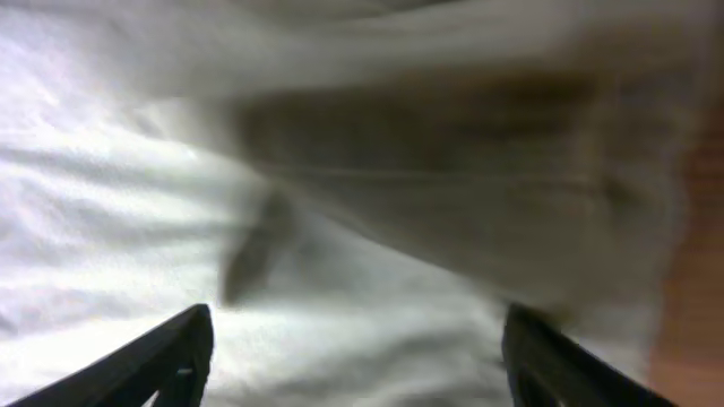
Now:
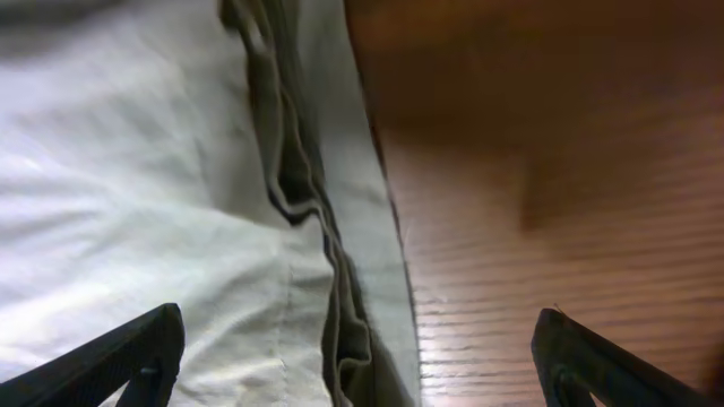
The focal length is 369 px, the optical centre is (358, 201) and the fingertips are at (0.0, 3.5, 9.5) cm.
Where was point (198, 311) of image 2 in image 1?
[350, 366]
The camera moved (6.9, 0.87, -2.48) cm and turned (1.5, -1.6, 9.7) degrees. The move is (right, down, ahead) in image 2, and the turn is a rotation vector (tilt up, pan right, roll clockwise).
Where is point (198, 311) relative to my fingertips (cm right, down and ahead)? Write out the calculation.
Same point in image 1: (350, 366)
Lens distortion: small
Corrected for the turn = (350, 366) rotated by (-1.5, 1.6, -9.7) degrees = (389, 376)
Disparity in x = 389 - 198 = 191 px
Pixels from centre = 389 - 358 = 31 px
Depth = (focal length * move right - pixels from centre * move ahead) / disparity = (369 * 6.9 - 31 * (-2.48)) / 191 = (2546.1 - (-76.88)) / 191 = 2622.98 / 191 = 13.7 cm
Right of the camera = (x - centre x) * depth / focal length = (198 - 358) * 13.7 / 369 = -5.9 cm
Down from the camera = (y - centre y) * depth / focal length = (311 - 201) * 13.7 / 369 = 4.1 cm
Offset = (right, down, depth) - fingertips = (-5.9, 4.1, 13.7) - (0.0, 3.5, 9.5) = (-5.9, 0.6, 4.2) cm
Between the fingers? no
